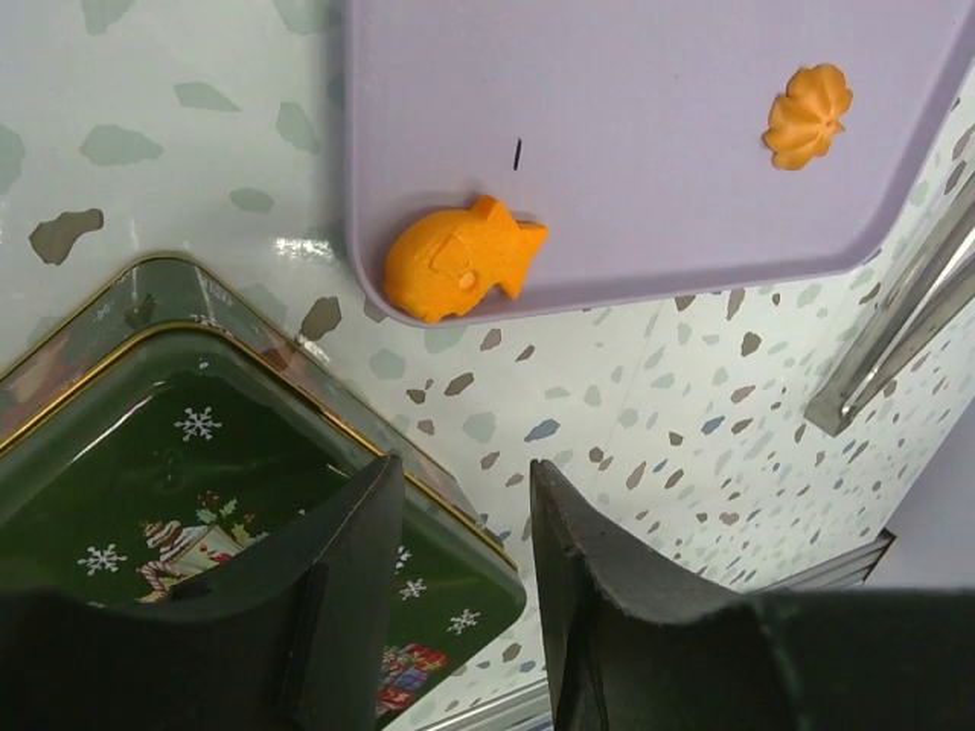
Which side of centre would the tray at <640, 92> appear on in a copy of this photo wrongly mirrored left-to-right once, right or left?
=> left
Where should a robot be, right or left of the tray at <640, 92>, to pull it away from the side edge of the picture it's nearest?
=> left
